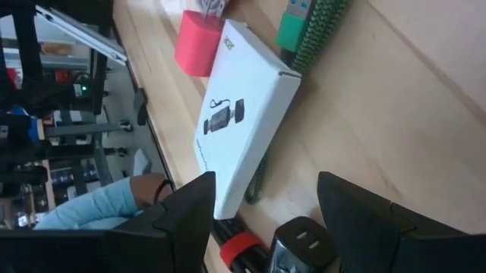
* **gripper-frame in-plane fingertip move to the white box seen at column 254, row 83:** 5 mm left and 37 mm up
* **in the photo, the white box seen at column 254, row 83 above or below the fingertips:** above
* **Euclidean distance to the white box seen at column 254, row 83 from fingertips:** 54 mm
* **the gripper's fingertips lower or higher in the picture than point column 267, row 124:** lower
